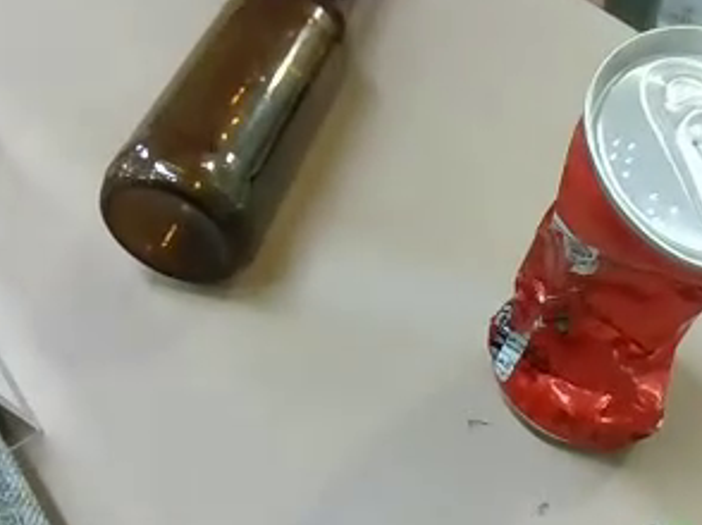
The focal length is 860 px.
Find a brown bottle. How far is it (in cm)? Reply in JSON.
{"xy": [194, 189], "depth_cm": 25.0}
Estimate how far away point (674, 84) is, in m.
0.152
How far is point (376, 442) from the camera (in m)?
0.252
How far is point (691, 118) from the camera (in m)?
0.149
